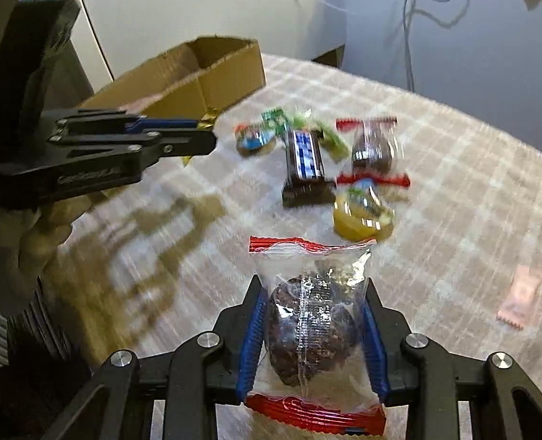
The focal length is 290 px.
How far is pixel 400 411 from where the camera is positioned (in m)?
0.12

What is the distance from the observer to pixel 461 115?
0.848 feet

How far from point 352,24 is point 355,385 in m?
0.85

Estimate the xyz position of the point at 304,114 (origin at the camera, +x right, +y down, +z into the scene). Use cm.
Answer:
(3.4, -11.3, 29.9)

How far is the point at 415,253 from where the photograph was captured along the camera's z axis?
7.19 inches

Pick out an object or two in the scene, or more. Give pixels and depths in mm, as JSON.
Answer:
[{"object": "small pink wrapper", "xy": [519, 298], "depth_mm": 138}, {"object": "table", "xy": [519, 177], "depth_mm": 194}]

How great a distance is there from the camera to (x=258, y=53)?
0.33 meters

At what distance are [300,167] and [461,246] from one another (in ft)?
0.45

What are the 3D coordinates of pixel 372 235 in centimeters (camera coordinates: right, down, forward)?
(6.9, 1.1, 19.1)

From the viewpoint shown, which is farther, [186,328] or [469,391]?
[186,328]

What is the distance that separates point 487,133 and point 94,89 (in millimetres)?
549

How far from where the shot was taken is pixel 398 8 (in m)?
0.53

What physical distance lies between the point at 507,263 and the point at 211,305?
0.696 ft

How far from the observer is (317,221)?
0.22m

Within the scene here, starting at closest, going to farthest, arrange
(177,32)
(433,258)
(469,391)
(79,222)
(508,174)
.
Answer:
(469,391) < (433,258) < (508,174) < (79,222) < (177,32)

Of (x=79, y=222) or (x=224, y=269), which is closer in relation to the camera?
(x=224, y=269)

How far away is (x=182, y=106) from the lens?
0.29 meters

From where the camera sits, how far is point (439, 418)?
0.145 feet
